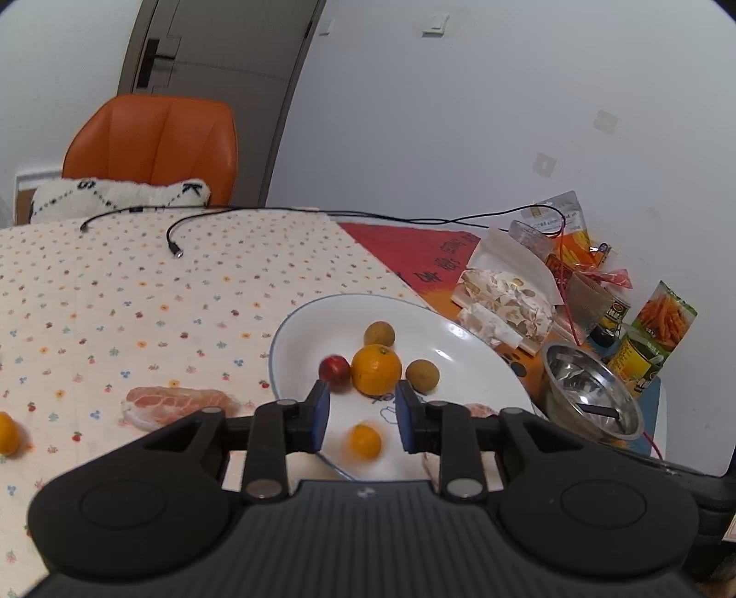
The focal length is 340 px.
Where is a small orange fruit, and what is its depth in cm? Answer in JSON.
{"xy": [365, 442], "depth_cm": 20.2}
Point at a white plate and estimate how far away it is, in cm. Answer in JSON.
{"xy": [295, 331], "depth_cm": 24.8}
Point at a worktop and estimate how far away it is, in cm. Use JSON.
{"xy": [115, 299], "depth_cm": 25.1}
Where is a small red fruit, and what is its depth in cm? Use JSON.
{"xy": [335, 367], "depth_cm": 23.9}
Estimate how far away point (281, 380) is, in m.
0.204
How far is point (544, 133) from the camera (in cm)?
69.7
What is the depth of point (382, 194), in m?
1.149
